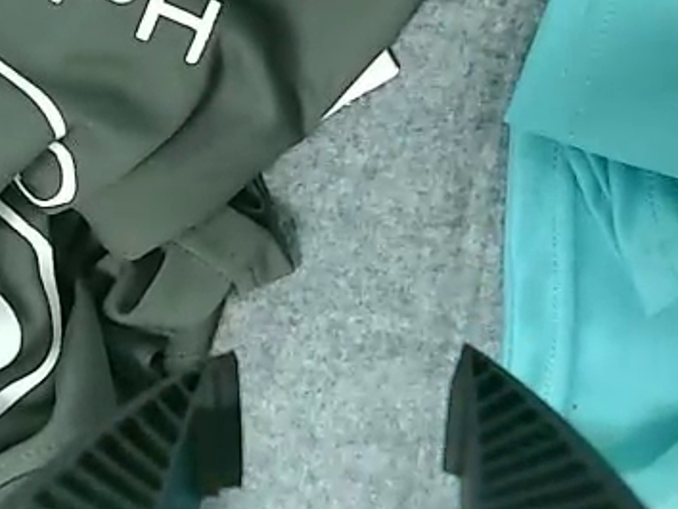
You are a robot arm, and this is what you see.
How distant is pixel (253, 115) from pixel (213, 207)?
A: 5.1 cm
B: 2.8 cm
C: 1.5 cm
B
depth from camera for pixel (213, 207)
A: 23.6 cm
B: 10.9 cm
A
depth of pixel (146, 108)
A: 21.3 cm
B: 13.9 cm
A
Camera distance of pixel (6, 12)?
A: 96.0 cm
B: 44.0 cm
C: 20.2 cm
C
